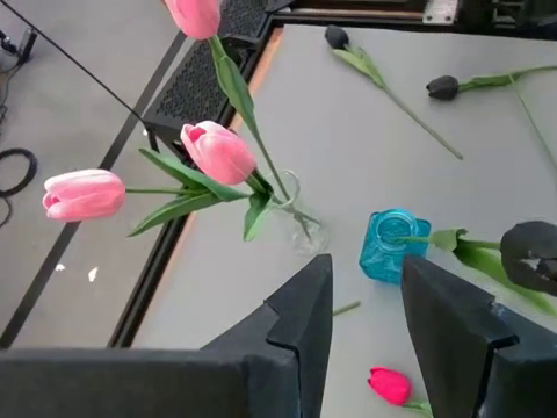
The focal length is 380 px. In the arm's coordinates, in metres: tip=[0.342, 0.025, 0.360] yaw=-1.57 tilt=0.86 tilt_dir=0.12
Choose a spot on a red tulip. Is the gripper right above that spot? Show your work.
Red tulip: at (390, 383)
Spot straight below the gripper: (386, 382)
Offset right in the picture ≈ 0.004 m
Offset up in the picture ≈ -0.001 m
Picture right, in the arm's axes = (cos(yaw), sin(yaw)) = (cos(-1.57), sin(-1.57)) = (0.001, -1.000)
Picture up, in the arm's axes = (-sin(yaw), cos(yaw)) = (1.000, 0.001)
Move = offset right × picture right + offset up × picture up = 0.004 × (0.001, -1.000) + (-0.001) × (1.000, 0.001) = (-0.001, -0.004) m
Target = tip + move = (0.342, 0.025) + (-0.001, -0.004) = (0.341, 0.021) m
Distance to move = √((-0.001)² + (-0.004)²) = 0.004 m
Lined up (within 0.02 m)? 0.004 < 0.02, so yes
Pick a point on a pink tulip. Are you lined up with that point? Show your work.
Pink tulip: at (86, 192)
Spot straight below the gripper: (386, 382)
Offset right in the picture ≈ -0.178 m
Offset up in the picture ≈ 0.090 m
Picture right, in the arm's axes = (cos(yaw), sin(yaw)) = (cos(-1.57), sin(-1.57)) = (0.001, -1.000)
Picture up, in the arm's axes = (-sin(yaw), cos(yaw)) = (1.000, 0.001)
Move = offset right × picture right + offset up × picture up = -0.178 × (0.001, -1.000) + 0.090 × (1.000, 0.001) = (0.090, 0.178) m
Target = tip + move = (0.342, 0.025) + (0.090, 0.178) = (0.432, 0.203) m
Distance to move = √(0.090² + 0.178²) = 0.199 m
Lined up (within 0.02 m)? 0.199 ≥ 0.02, so no
